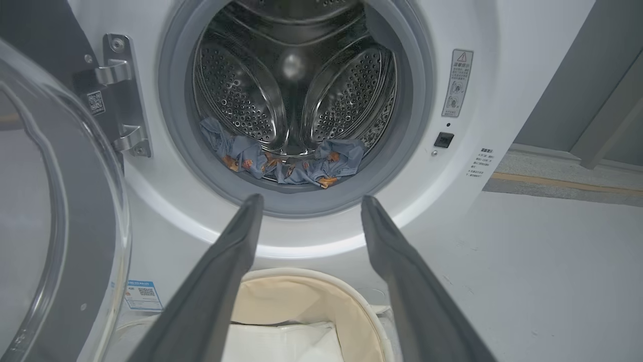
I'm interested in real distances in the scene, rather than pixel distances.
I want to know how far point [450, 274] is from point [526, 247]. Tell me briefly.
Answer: Straight line: 43.7 cm.
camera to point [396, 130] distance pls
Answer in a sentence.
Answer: That's 35.4 cm.
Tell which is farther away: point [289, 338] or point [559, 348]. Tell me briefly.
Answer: Point [559, 348].
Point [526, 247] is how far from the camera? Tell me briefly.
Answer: Around 94.8 cm.
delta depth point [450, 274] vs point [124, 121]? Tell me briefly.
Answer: Estimated 49.9 cm.
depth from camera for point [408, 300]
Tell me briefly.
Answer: 6.4 cm from the camera.
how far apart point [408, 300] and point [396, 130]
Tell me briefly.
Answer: About 31.8 cm, straight-line.
